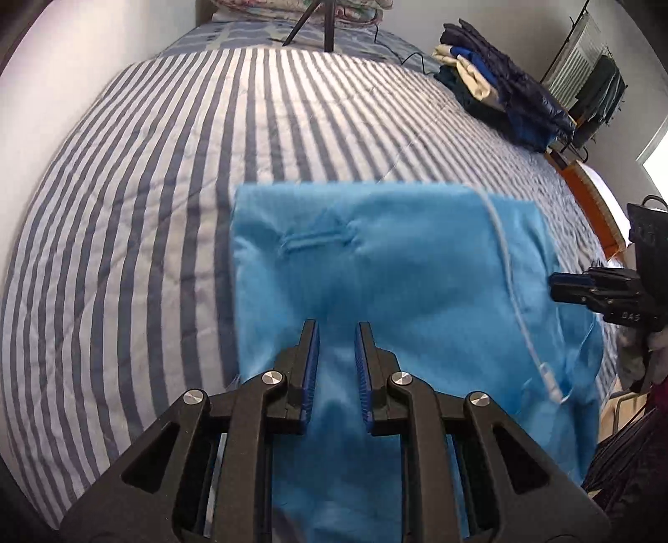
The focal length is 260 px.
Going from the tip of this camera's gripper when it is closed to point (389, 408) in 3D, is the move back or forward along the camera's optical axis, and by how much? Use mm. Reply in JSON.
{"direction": "back", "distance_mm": 61}

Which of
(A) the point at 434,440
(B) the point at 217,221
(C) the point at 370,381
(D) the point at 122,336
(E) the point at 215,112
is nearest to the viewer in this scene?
(A) the point at 434,440

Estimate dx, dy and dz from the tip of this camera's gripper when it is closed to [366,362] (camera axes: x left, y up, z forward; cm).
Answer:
(-1.2, 0.0, -4.2)

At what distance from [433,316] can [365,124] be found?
0.784 ft

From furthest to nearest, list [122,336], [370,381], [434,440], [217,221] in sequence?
[217,221] → [122,336] → [370,381] → [434,440]

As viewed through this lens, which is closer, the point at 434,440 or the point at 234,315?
the point at 434,440

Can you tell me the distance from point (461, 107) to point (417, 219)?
46.2cm

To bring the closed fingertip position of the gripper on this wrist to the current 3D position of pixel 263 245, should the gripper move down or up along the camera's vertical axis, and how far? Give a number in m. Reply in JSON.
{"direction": "up", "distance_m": 0.047}

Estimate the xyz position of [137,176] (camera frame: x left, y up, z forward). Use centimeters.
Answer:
(18.6, 8.5, 18.1)

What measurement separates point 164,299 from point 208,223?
6.6 cm

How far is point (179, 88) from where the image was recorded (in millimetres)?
268

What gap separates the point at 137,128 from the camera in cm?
21.2

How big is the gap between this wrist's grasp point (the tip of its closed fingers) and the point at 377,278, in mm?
41

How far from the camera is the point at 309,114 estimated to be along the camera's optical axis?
0.261 meters

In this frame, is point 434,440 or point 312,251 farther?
point 312,251

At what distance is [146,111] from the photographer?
0.231m

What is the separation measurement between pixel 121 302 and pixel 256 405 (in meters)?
0.146

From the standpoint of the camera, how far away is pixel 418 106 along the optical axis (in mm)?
348

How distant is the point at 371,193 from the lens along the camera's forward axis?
16.7cm

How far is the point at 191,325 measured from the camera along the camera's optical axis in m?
0.142

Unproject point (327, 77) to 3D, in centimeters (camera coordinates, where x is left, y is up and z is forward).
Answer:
(1.0, 29.9, 33.0)

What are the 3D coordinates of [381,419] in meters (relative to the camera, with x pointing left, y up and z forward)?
(-0.014, -0.045, 0.065)

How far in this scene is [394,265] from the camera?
0.149 metres

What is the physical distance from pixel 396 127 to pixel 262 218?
0.235 meters

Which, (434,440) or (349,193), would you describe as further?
(349,193)

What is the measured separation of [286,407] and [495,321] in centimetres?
15.2

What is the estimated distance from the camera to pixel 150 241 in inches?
6.24
